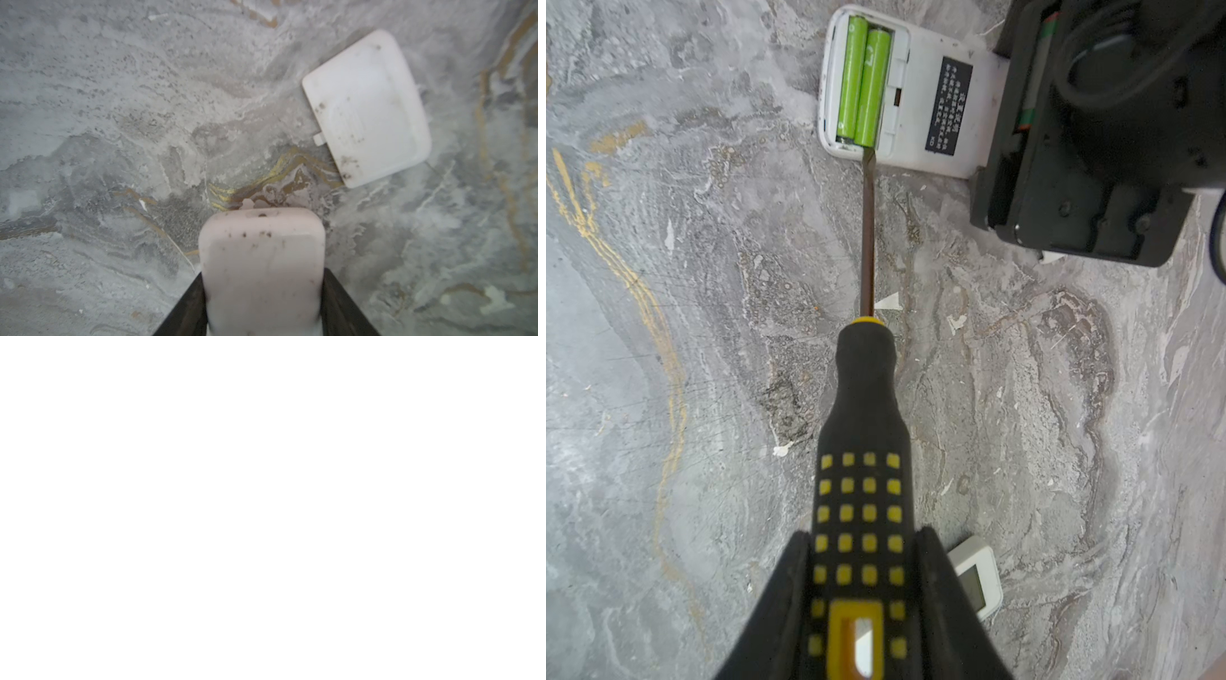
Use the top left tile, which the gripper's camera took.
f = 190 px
Input: Compute the lateral displacement of the loose white battery cover near (366, 107) from the center of the fingertips. Answer in cm.
Output: Right: 4.1 centimetres
Input: To aim straight at the loose white battery cover near (366, 107), how far up or down in the end effector's frame should the gripper travel in cm?
Output: Up: 7.6 centimetres
Input: In the approach direction, what's the distance between the fingertips and the loose white battery cover near (366, 107) in cm?
Output: 1.3 centimetres
